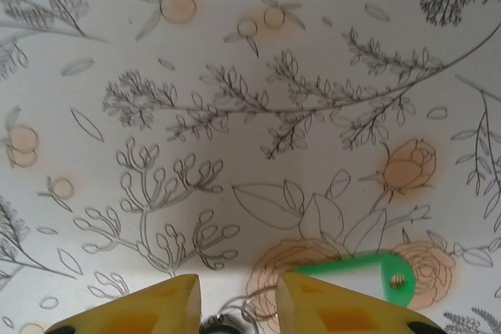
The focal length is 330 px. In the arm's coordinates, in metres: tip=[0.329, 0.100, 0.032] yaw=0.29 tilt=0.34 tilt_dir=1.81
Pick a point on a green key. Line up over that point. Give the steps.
Green key: pixel (357, 273)
Going straight down, the gripper lands at: (237, 259)
Gap right in the picture ~ 0.043 m
Gap up in the picture ~ -0.006 m
Picture right, in the arm's axes = (cos(yaw), sin(yaw)) = (cos(0.29), sin(0.29)) = (0.958, 0.286)
Picture up, in the arm's axes = (-sin(yaw), cos(yaw)) = (-0.286, 0.958)
Move = gap right * picture right + gap up * picture up = 0.043 * (0.958, 0.286) + (-0.006) * (-0.286, 0.958) = (0.043, 0.007) m
Target = tip + move = (0.329, 0.100) + (0.043, 0.007) = (0.372, 0.107) m
Length of the move = sqrt(0.043**2 + 0.007**2) = 0.044 m
Lined up already (within 0.02 m)? 0.044 >= 0.02, so no
